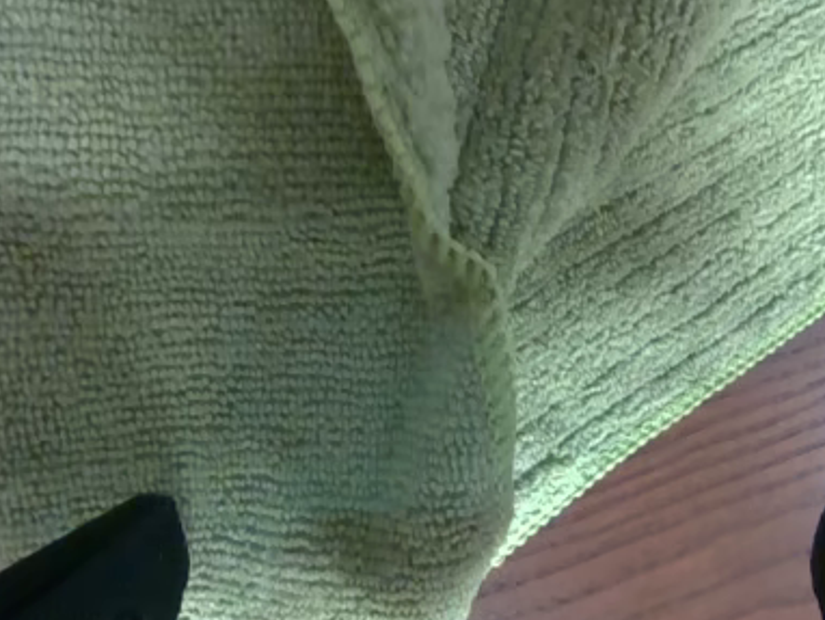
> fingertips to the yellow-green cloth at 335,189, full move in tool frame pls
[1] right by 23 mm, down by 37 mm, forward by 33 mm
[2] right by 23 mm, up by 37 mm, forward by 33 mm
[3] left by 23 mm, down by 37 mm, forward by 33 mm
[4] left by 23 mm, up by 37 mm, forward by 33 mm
4
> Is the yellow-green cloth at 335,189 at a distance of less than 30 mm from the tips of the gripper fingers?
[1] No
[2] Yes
1
